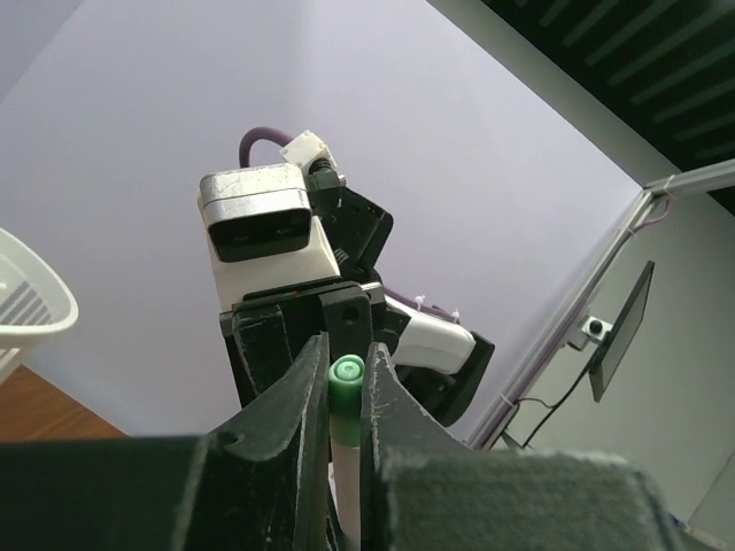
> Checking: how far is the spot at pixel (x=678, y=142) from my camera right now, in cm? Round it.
Close to 248 cm.
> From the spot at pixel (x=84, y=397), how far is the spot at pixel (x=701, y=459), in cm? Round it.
roughly 301 cm
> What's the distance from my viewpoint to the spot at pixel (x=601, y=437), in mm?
Approximately 2423 mm.
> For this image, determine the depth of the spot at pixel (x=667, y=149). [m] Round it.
It's about 2.48 m away.
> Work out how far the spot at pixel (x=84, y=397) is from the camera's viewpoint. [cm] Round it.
It's 74 cm away.
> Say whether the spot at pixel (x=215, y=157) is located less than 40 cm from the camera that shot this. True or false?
False
